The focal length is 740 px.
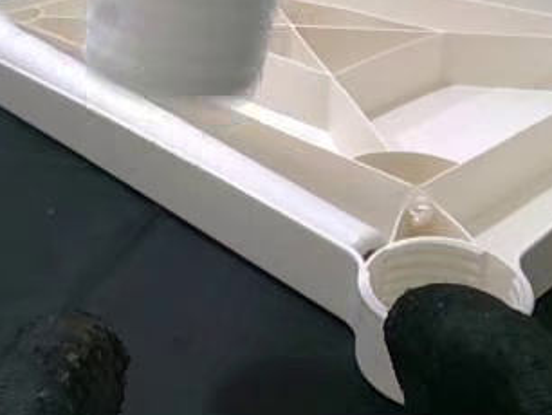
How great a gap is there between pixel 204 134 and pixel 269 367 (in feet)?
0.459

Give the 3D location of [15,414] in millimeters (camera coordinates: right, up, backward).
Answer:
(-24, -19, -65)

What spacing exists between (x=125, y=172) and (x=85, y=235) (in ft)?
0.162

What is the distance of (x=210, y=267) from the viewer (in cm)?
31.1

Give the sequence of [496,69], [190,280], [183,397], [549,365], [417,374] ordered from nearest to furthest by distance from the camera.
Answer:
[549,365] → [417,374] → [183,397] → [190,280] → [496,69]

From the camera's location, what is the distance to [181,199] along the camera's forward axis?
1.129 ft

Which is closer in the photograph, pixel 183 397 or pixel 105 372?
pixel 105 372

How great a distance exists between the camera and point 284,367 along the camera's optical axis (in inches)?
10.04

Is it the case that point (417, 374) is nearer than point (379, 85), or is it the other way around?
point (417, 374)

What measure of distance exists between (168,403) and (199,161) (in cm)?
12.9

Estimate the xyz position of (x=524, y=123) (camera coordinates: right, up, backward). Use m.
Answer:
(0.141, 0.047, -0.440)

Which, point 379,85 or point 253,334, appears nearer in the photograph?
point 253,334

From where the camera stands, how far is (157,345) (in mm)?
267

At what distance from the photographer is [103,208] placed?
1.177 ft

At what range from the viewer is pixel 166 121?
368mm

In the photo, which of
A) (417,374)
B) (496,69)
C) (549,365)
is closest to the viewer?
(549,365)

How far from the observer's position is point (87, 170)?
39.5 centimetres

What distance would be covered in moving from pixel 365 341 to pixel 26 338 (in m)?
0.178

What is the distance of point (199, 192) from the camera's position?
0.333 metres

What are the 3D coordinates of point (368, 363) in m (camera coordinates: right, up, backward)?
(0.032, -0.054, -0.253)

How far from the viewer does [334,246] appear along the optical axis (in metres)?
0.277

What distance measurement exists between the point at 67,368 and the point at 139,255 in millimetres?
249

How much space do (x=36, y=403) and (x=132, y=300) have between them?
228mm
